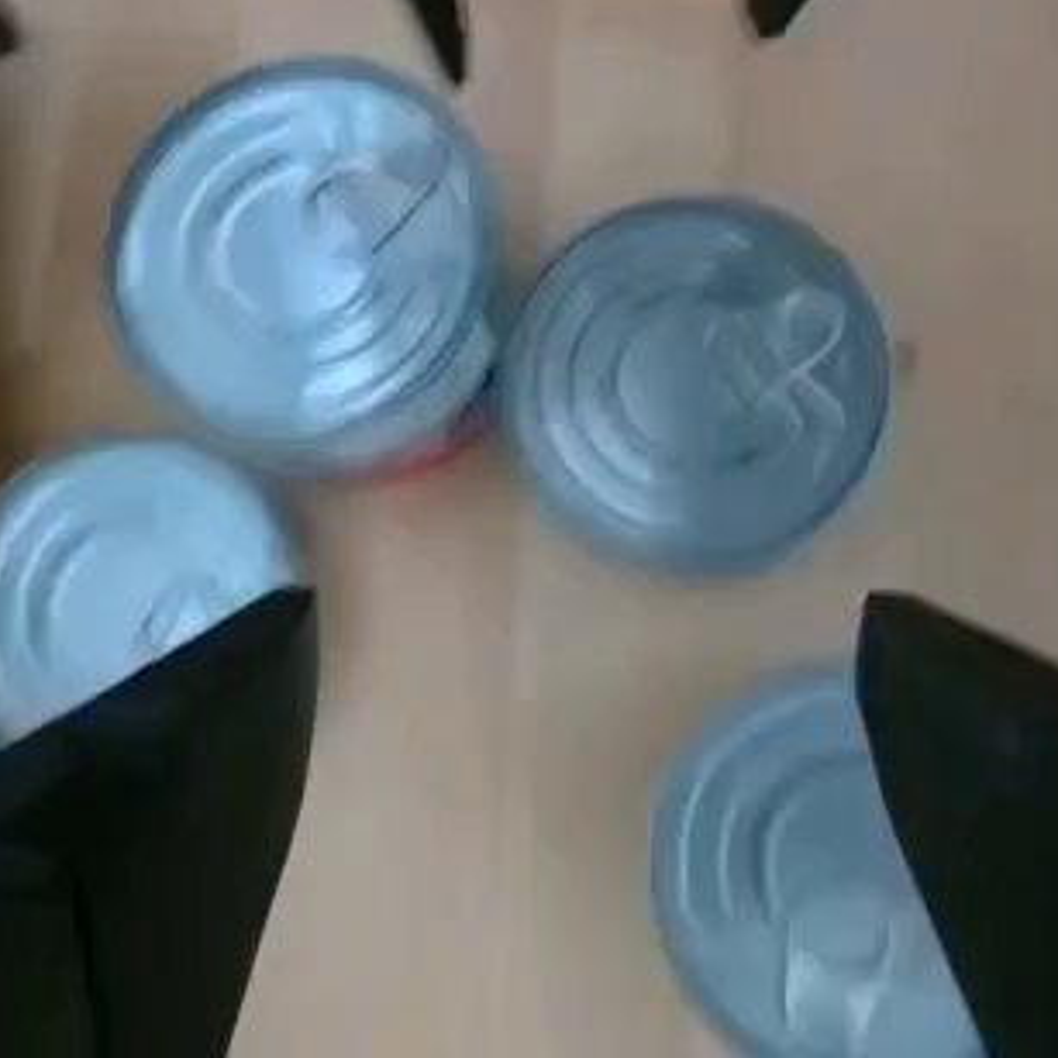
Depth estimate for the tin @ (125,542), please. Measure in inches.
Around 10.4 inches.
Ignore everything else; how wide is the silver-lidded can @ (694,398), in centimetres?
Around 8.5 centimetres, I'd say.
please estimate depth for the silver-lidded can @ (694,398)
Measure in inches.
Roughly 9.8 inches from the viewpoint.
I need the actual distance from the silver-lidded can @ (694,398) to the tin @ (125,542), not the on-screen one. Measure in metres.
Just about 0.136 metres.
